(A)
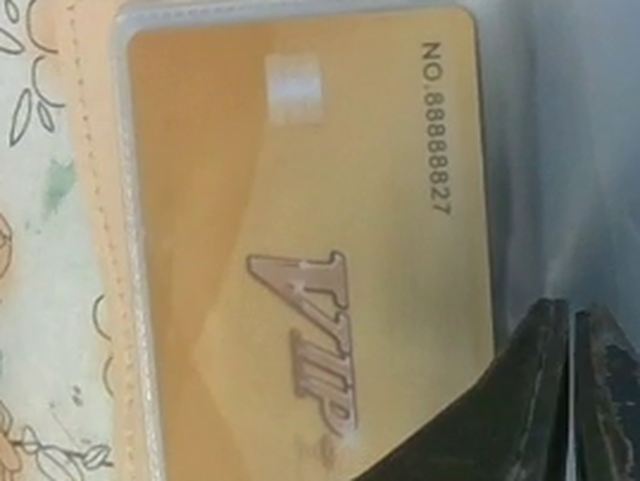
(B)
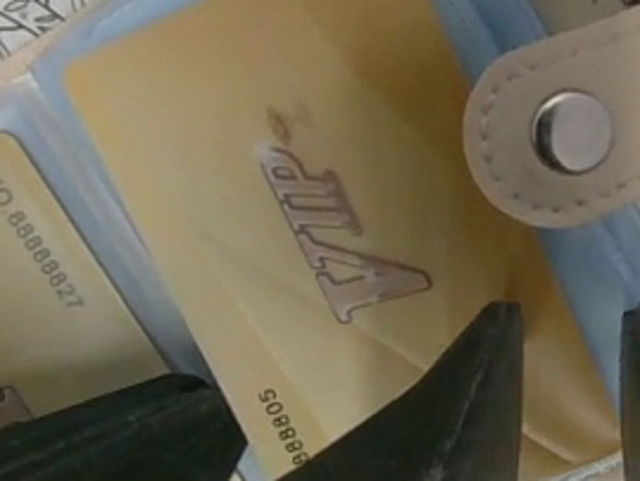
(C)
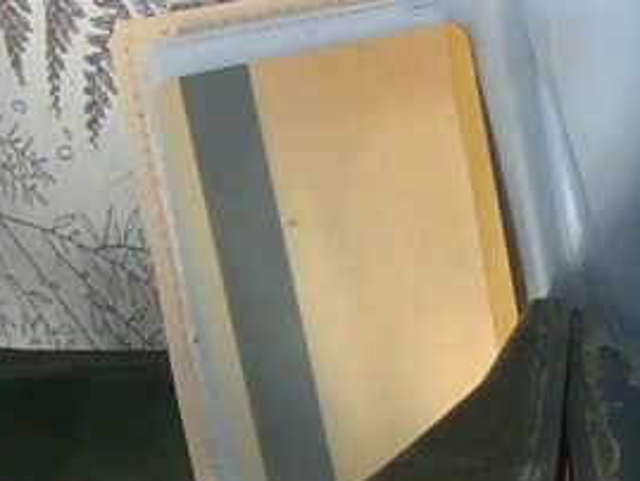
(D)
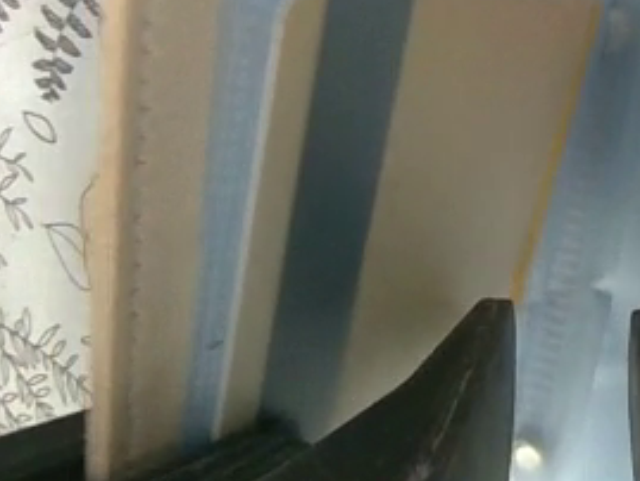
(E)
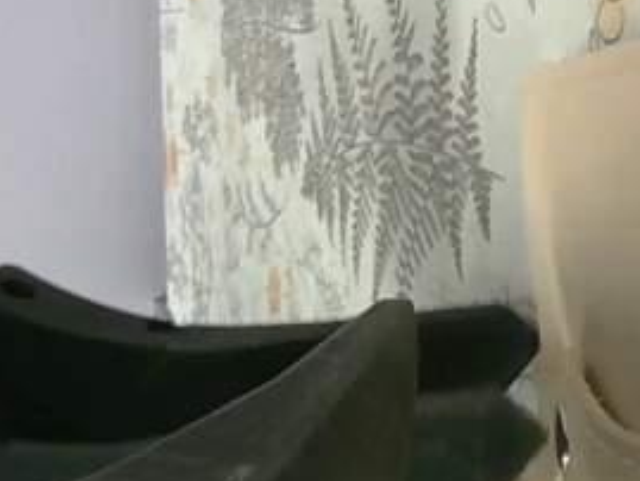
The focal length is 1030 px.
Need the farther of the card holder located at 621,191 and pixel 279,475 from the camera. card holder located at 621,191
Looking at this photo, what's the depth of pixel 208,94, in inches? 21.2
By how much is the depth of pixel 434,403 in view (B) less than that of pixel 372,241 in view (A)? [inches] 1.9
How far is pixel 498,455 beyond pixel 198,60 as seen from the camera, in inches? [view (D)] 0.9
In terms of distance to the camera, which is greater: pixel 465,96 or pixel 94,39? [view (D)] pixel 94,39
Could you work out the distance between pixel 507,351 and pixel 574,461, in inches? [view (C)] 1.2
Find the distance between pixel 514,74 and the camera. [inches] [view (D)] 5.6
